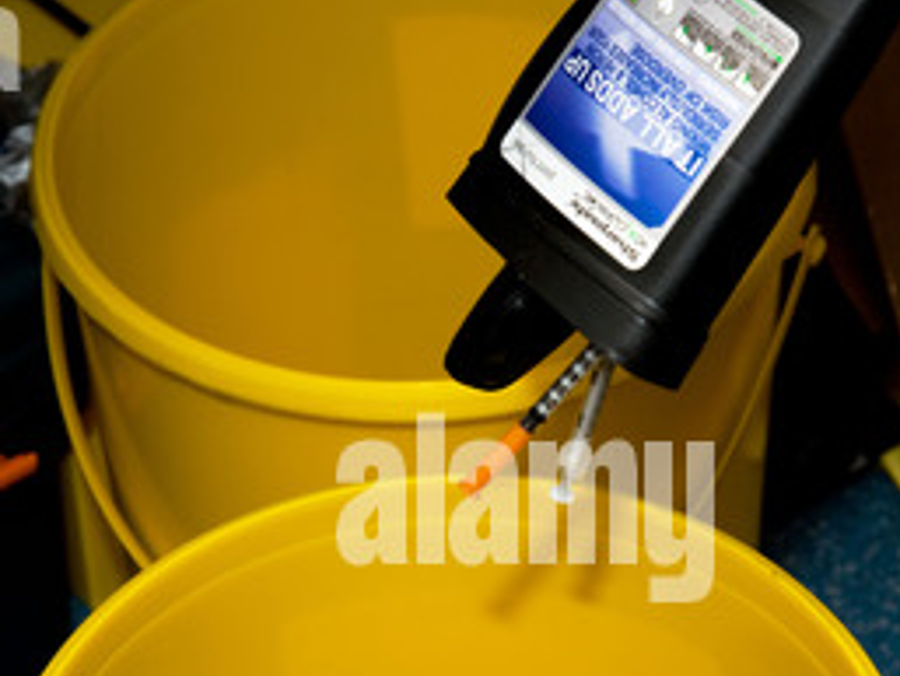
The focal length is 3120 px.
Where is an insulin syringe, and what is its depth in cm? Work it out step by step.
Position in the image: (544, 411)
Opposite edges: (478, 492), (611, 359)
Apparent size = sqrt((611 - 478)^2 + (492 - 359)^2) = 188 px
Real size ≈ 6.4 cm
Depth = focal length * real size / apparent size = 3120 * 6.4 / 188 = 106.2 cm
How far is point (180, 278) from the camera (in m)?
1.30
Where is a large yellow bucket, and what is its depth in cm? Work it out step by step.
Position in the image: (323, 215)
Opposite edges: (50, 271), (807, 180)
Apparent size = sqrt((807 - 50)^2 + (271 - 180)^2) = 762 px
Real size ≈ 31.3 cm
Depth = focal length * real size / apparent size = 3120 * 31.3 / 762 = 128.2 cm
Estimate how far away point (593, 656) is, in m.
1.14
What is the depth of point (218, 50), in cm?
127.4
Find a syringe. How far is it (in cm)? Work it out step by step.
Position in the image: (534, 418)
Opposite edges: (467, 492), (600, 352)
Apparent size = sqrt((600 - 467)^2 + (492 - 352)^2) = 193 px
Real size ≈ 6.5 cm
Depth = focal length * real size / apparent size = 3120 * 6.5 / 193 = 105.1 cm
